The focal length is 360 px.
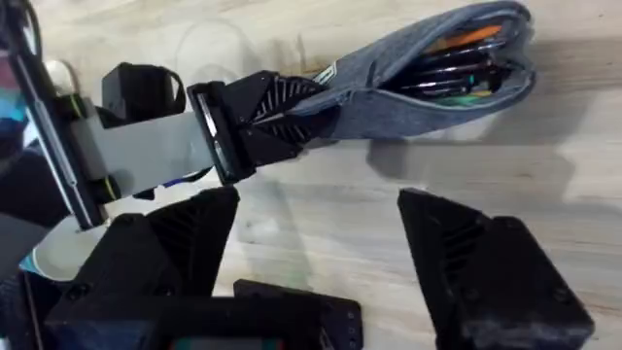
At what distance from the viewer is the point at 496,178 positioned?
351 millimetres

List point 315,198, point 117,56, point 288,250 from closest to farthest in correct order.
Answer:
point 315,198, point 288,250, point 117,56

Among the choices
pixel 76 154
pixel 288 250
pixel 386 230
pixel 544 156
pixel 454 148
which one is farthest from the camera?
pixel 288 250

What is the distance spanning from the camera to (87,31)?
598 millimetres

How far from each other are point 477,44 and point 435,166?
0.411 feet

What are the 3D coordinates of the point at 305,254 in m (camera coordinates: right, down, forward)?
(-0.013, 0.113, 0.479)

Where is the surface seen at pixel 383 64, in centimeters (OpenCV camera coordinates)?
(5.6, -8.7, 29.3)

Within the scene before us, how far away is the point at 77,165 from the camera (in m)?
0.243

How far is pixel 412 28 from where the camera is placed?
292mm

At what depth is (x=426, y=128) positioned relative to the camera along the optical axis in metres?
0.323

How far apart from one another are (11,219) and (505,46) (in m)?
0.395

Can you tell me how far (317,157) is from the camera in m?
0.441

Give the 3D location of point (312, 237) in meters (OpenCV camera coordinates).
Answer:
(-0.003, 0.089, 0.468)

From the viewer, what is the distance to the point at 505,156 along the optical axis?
342mm

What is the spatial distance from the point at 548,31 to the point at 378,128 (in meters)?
0.166

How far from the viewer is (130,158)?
279 millimetres

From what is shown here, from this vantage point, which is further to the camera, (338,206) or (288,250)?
(288,250)

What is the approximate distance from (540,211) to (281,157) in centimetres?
25.3

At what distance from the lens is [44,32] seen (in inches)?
25.79

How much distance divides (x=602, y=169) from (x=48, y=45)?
0.855 metres

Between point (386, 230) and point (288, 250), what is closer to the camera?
point (386, 230)

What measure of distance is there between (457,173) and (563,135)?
0.096 m
